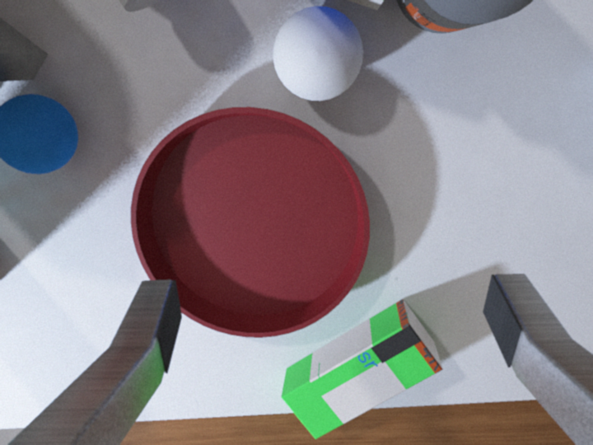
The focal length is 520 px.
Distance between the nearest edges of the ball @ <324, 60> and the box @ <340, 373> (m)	0.11 m
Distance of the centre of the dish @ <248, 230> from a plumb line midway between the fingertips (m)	0.04 m
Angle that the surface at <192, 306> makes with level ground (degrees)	82°
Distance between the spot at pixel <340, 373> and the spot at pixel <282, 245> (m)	0.07 m
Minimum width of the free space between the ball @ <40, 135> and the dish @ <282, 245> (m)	0.03 m
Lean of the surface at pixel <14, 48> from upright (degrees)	0°
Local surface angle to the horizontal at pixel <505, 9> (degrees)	64°
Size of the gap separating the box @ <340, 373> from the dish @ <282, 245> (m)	0.02 m
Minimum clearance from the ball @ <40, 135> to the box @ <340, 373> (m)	0.16 m
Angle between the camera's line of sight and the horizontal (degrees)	72°
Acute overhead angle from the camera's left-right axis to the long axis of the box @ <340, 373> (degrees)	36°
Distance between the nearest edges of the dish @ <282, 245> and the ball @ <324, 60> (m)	0.01 m
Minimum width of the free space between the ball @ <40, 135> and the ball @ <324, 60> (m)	0.10 m
